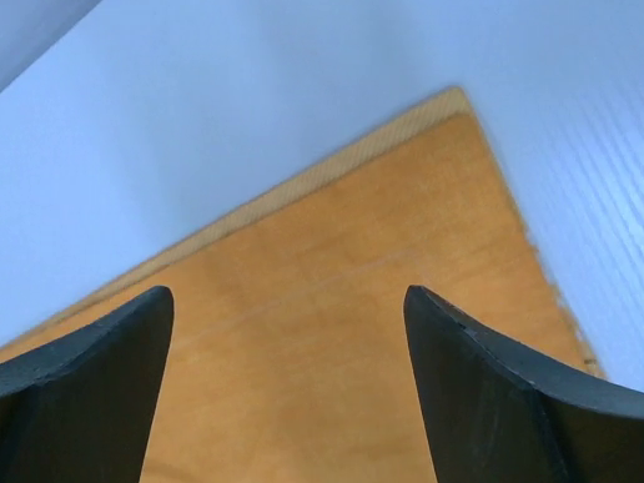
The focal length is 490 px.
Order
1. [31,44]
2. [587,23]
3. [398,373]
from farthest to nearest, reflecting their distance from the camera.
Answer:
[31,44], [398,373], [587,23]

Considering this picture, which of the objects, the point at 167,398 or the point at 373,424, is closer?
the point at 373,424

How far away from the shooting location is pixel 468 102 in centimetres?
21.0

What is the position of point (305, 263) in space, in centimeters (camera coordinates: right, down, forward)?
(-0.9, 1.1, 24.9)

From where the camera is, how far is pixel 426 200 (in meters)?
0.22

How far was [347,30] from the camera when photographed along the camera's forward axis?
0.719ft

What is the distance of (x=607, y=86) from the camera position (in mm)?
193

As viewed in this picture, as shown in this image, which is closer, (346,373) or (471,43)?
(471,43)

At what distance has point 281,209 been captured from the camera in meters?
0.25

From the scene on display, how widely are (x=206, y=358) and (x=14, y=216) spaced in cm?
16.2

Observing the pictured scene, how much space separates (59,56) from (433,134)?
0.22 m

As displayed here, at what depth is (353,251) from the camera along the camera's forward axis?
24.0 centimetres

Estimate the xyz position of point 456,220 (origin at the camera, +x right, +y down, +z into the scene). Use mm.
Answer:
(60, -10, 222)

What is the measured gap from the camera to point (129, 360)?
10.9cm

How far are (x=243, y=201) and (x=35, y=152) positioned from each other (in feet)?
0.48

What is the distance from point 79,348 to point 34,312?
0.27m

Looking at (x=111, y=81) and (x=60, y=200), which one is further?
(x=60, y=200)

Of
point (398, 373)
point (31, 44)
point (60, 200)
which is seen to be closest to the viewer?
point (398, 373)

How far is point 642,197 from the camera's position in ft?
0.65

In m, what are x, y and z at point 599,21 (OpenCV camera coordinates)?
(0.107, -0.085, 0.189)

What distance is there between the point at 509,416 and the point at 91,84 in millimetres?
273

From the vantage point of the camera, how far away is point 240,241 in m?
0.26

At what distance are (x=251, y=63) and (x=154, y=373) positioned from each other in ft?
0.54
